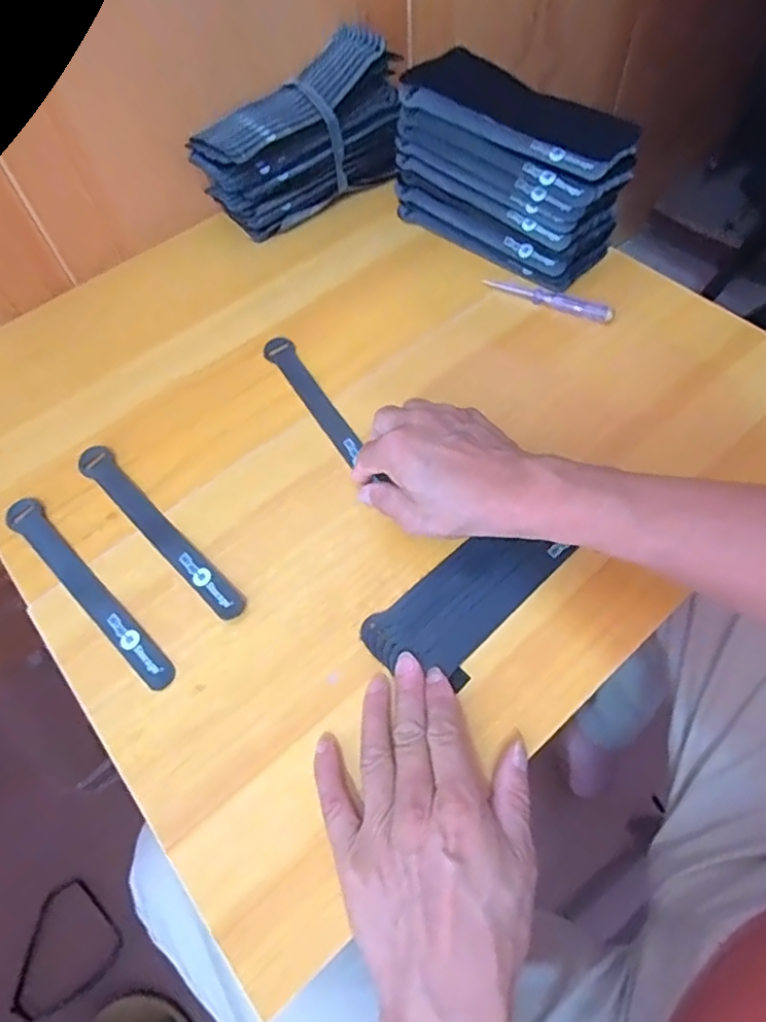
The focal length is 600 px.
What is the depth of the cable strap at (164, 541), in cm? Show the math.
Opposite edges: (85, 451), (241, 614)
Actual size ≈ 16.8 cm
Size in the image = √((241 - 85)² + (614 - 451)²) = 226 px
Depth = focal length × actual size / size in the image = 600 × 16.8 / 226 = 44.6 cm
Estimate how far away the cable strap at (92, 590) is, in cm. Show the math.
Opposite edges: (14, 503), (171, 683)
Actual size ≈ 16.9 cm
Size in the image = √((171 - 14)² + (683 - 503)²) = 239 px
Depth = focal length × actual size / size in the image = 600 × 16.9 / 239 = 42.4 cm
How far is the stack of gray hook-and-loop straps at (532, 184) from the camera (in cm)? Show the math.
Opposite edges: (399, 80), (629, 182)
Actual size ≈ 22.9 cm
Size in the image = √((629 - 399)² + (182 - 80)²) = 252 px
Depth = focal length × actual size / size in the image = 600 × 22.9 / 252 = 54.5 cm
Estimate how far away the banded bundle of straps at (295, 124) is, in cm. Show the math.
Opposite edges: (208, 195), (398, 57)
Actual size ≈ 23.2 cm
Size in the image = √((398 - 208)² + (195 - 57)²) = 235 px
Depth = focal length × actual size / size in the image = 600 × 23.2 / 235 = 59.2 cm
